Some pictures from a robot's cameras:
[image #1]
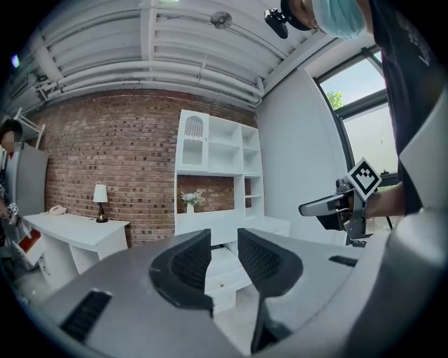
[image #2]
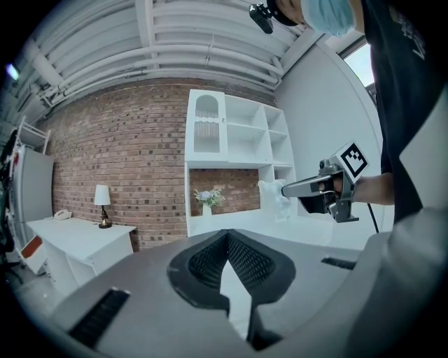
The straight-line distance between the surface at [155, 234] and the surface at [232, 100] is 1.49 meters.
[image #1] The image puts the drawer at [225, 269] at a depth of 0.56 meters.
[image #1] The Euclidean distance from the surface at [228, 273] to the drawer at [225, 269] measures 0.04 meters.
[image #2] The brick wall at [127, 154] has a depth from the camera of 0.83 meters.
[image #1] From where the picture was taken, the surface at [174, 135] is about 1.21 meters away.
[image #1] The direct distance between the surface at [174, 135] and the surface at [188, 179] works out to 0.58 meters.
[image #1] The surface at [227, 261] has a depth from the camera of 0.59 meters.
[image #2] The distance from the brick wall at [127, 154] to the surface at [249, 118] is 1.40 meters.
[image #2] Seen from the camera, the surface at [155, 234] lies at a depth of 0.83 meters.
